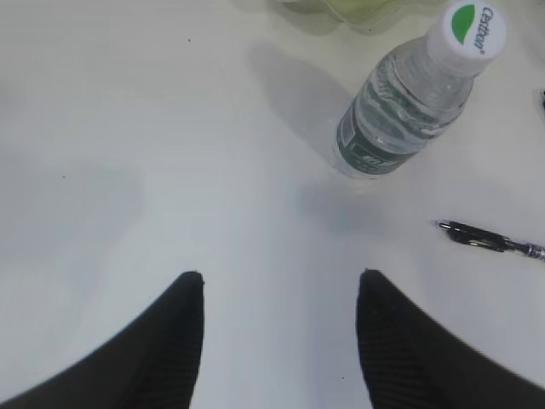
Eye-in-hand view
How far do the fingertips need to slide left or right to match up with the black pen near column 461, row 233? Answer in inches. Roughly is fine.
Right by 6 in
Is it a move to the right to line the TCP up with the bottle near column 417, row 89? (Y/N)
Y
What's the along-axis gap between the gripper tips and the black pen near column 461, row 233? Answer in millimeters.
210 mm
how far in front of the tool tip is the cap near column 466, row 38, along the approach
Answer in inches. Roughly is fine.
4 in
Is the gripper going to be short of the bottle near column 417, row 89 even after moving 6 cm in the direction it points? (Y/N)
Y
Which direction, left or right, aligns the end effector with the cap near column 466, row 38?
Right
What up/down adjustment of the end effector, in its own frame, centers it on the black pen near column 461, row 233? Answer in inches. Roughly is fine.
Down by 3 in
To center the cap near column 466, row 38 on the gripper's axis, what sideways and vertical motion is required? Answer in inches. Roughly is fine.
Right by 3 in, then up by 3 in
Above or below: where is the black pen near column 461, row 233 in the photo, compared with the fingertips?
Above
